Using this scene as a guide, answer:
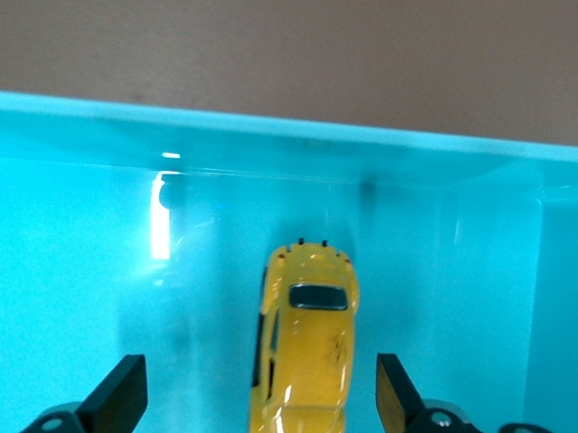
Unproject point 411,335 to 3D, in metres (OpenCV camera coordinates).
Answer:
(0.064, 0.062, 0.202)

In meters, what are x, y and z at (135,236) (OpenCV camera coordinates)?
(-0.071, 0.009, 0.178)

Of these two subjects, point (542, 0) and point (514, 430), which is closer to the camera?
point (514, 430)

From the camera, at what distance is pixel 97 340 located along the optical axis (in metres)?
0.177

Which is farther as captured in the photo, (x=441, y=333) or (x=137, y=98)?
(x=441, y=333)

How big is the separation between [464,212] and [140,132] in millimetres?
166

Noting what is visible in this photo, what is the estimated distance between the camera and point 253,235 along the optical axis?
187mm

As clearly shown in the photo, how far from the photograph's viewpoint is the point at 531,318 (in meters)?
0.214

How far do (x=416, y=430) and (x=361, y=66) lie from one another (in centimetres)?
15.4

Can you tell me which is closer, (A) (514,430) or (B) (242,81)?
(A) (514,430)

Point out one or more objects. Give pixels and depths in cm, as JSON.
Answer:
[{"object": "car", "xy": [304, 356], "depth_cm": 15.5}]

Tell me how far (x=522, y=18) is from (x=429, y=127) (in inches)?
2.91

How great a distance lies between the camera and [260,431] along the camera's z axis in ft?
0.514

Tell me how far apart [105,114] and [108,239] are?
0.100m

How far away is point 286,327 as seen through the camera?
0.154 metres

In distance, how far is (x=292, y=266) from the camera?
164 millimetres

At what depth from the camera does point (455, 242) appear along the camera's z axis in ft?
0.667

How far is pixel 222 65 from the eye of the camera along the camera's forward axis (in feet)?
0.583
